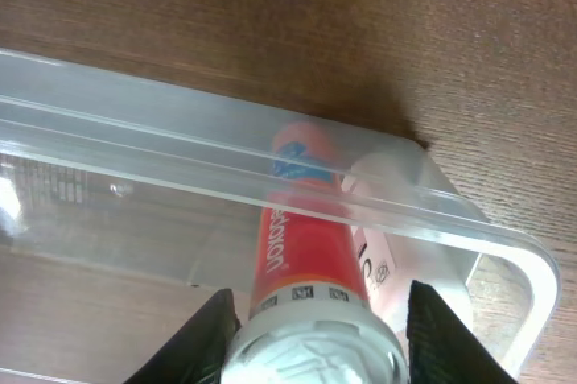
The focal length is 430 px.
> How much farther forward along the gripper's pointing direction is the container at x=81, y=182 than the fingertips in centimetres? Number only.
12.0
> Exercise: find the lateral displacement from the fingertips to the container at x=81, y=182. (Unit: centimetres) Number only. Positive means left.
+11.6
